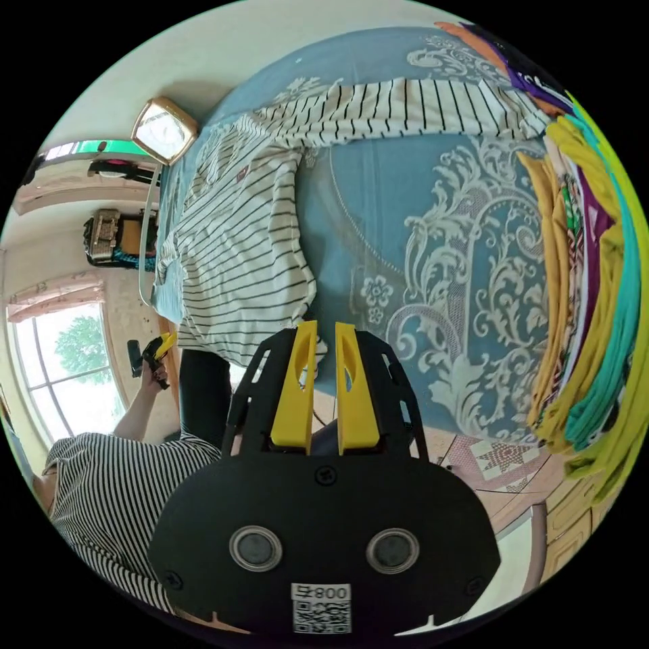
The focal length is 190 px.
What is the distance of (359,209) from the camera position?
0.784 feet

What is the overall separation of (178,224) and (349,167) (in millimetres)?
741

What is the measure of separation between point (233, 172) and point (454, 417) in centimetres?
70.2

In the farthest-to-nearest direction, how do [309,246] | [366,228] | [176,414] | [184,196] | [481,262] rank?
1. [176,414]
2. [184,196]
3. [309,246]
4. [366,228]
5. [481,262]

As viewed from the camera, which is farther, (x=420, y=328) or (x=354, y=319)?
(x=354, y=319)

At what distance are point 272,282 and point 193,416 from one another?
1.660 feet

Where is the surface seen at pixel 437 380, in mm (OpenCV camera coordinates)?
(146, 66, 214)

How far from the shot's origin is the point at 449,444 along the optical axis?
722 mm

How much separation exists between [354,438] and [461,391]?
8.54 inches

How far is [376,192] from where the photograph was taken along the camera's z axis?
220 millimetres

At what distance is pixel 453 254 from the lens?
0.19 meters

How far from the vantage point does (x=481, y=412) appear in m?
0.18

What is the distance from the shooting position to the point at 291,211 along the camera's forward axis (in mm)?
288

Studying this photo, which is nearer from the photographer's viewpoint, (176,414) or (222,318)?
(222,318)

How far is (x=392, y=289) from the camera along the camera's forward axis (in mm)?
236

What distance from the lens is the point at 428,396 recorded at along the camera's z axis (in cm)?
22.3

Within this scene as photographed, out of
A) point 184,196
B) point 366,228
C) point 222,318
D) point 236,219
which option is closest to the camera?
point 366,228

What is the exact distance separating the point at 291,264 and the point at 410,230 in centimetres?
18.4

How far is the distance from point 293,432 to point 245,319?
37.6 cm

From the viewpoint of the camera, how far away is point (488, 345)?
0.577 feet

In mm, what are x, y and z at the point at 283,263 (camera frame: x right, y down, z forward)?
(-67, -108, 295)

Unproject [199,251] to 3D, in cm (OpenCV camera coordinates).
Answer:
(-39.3, -24.3, 49.0)
